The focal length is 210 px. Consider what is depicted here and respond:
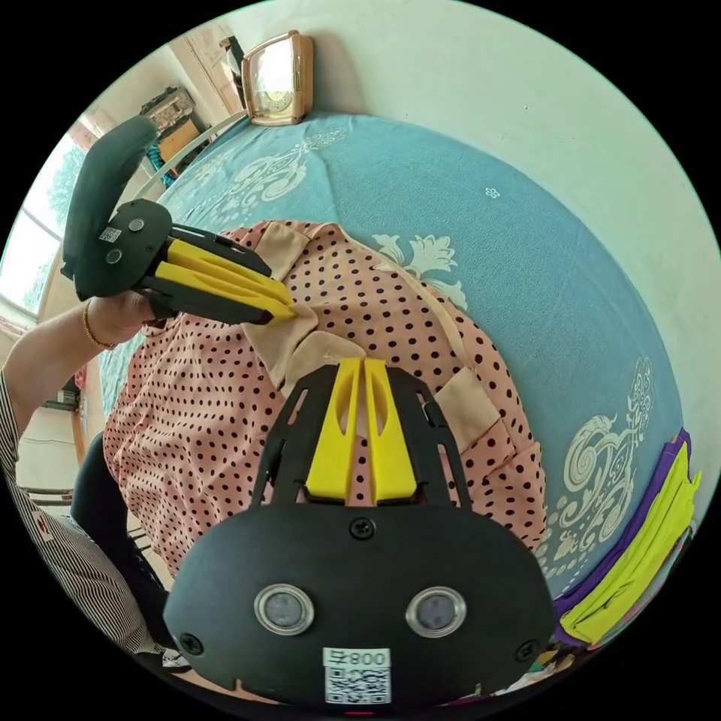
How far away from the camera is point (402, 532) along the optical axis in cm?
4.3

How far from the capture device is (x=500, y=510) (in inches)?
5.88

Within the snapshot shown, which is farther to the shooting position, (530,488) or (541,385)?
(541,385)

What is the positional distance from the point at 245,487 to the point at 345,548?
223 mm

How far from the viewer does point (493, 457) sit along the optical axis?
16.1cm

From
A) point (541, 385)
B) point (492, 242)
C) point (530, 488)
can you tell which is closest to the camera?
point (530, 488)

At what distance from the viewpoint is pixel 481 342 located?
0.183 m

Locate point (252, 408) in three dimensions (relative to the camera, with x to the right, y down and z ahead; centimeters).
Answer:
(-12.3, 4.6, 21.6)

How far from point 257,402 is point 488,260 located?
318mm

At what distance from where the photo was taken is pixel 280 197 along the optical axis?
285mm

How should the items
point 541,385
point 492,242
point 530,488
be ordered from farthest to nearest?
point 492,242, point 541,385, point 530,488

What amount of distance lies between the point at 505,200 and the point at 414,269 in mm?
218

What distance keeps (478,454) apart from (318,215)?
361mm

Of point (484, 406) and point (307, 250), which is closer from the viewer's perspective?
point (484, 406)

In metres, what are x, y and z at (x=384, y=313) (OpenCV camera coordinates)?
(0.023, -0.056, 0.213)

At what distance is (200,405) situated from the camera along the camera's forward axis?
0.228 meters

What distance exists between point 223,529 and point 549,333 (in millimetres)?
307

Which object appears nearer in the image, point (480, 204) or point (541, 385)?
point (541, 385)

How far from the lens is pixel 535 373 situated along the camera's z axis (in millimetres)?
184

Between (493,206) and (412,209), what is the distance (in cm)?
12.7

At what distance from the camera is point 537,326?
0.623 ft

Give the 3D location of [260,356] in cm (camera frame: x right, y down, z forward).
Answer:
(-11.1, -1.2, 21.5)

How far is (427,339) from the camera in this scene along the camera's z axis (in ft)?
0.656
